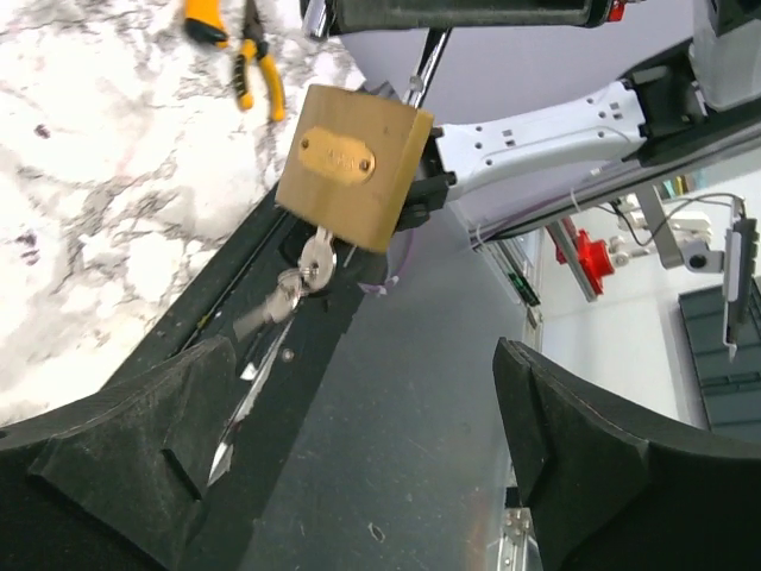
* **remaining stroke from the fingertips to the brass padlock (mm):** 46
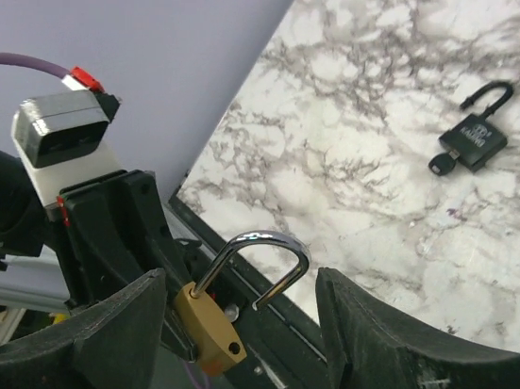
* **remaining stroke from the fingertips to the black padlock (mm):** 257
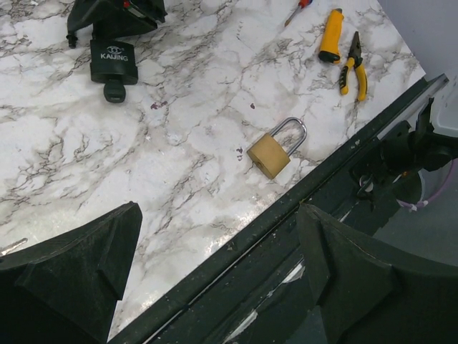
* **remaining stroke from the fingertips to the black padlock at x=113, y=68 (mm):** 242
